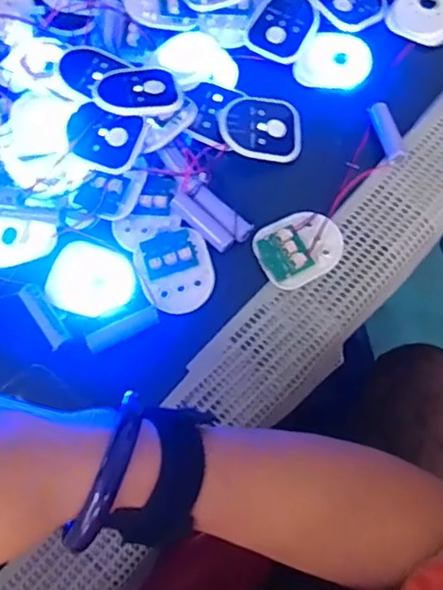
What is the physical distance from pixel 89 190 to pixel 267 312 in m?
0.151

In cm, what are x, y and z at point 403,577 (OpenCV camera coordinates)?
(9.0, 13.8, 29.9)

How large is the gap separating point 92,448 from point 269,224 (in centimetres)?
22.2

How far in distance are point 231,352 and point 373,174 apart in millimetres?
163

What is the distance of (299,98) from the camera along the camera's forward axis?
1.513 feet

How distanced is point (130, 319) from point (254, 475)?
153mm

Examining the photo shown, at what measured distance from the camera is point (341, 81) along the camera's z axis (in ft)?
1.513

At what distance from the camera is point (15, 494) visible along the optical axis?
243 millimetres

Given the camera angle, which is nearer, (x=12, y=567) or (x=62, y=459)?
(x=62, y=459)

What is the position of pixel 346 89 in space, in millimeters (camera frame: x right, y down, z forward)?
(96, -158, 463)

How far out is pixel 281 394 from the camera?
15.68 inches

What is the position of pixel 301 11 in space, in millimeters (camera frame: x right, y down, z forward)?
(62, -220, 467)

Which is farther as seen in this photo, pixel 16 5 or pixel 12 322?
pixel 16 5

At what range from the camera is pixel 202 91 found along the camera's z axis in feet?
1.473

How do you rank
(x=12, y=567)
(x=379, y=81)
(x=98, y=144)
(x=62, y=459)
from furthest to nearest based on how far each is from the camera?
(x=379, y=81)
(x=98, y=144)
(x=12, y=567)
(x=62, y=459)

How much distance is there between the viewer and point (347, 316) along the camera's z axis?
1.340 feet

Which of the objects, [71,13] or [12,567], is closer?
[12,567]

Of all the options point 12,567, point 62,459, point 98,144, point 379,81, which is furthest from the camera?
point 379,81

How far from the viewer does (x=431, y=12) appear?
469 millimetres

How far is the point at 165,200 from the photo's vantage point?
16.96 inches

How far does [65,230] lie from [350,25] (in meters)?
0.266

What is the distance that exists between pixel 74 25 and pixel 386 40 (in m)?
0.242

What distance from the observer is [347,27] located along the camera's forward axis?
0.463 metres
